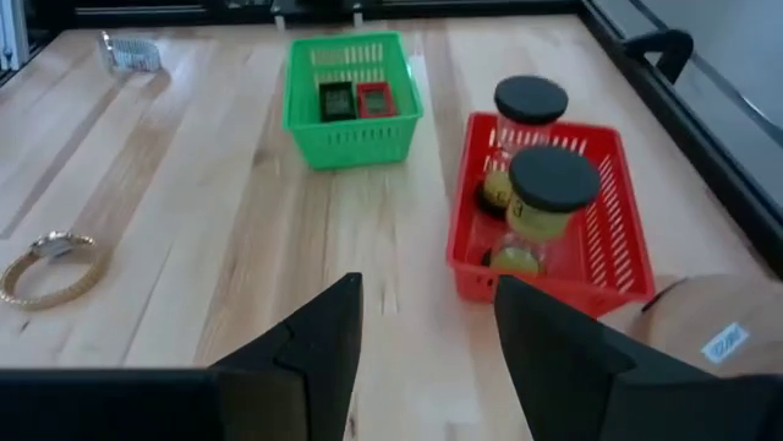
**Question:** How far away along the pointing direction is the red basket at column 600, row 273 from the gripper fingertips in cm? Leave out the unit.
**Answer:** 14.1

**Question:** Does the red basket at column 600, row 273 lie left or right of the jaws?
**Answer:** right

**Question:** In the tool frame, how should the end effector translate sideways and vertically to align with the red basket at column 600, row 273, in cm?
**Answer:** right 12.9; down 7.0

